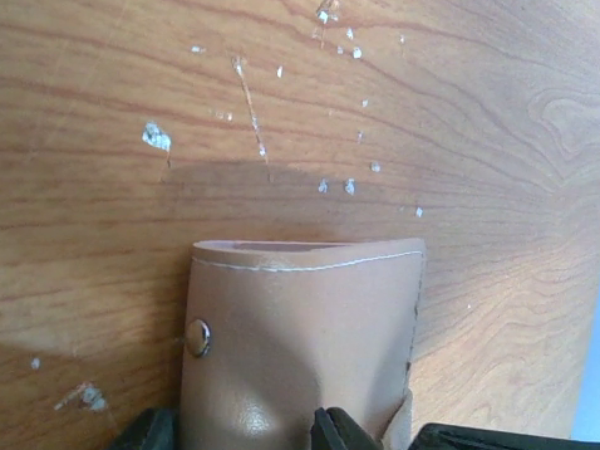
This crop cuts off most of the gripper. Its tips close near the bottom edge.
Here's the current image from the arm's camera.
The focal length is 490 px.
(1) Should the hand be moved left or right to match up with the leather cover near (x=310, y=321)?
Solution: right
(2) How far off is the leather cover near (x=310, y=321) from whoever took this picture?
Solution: approximately 0.092 m
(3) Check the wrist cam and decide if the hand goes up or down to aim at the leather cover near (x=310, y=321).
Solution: up
